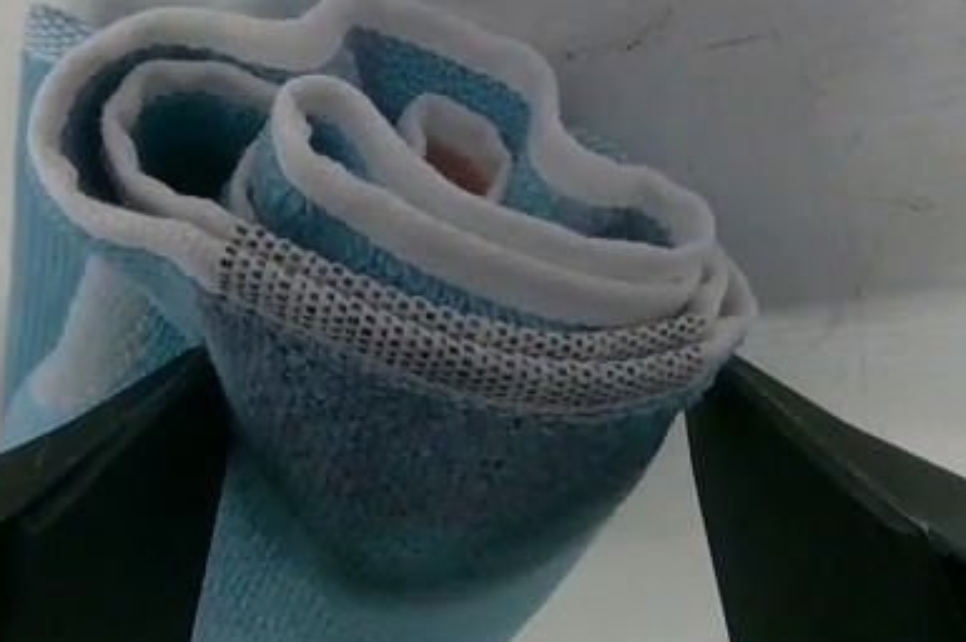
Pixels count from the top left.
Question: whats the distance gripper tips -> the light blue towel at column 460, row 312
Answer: Right now, the light blue towel at column 460, row 312 is 5 cm from the gripper tips.

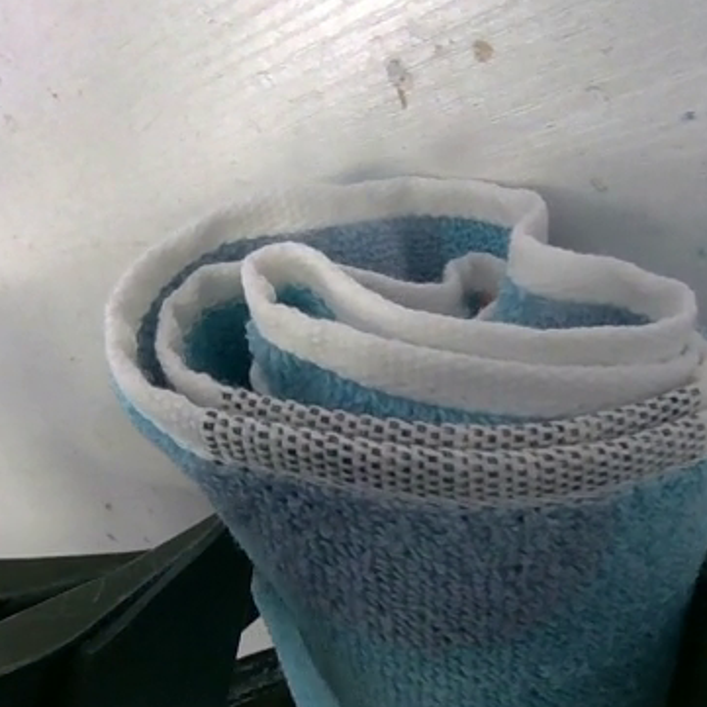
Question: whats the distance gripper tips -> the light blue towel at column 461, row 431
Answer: Right now, the light blue towel at column 461, row 431 is 7 cm from the gripper tips.

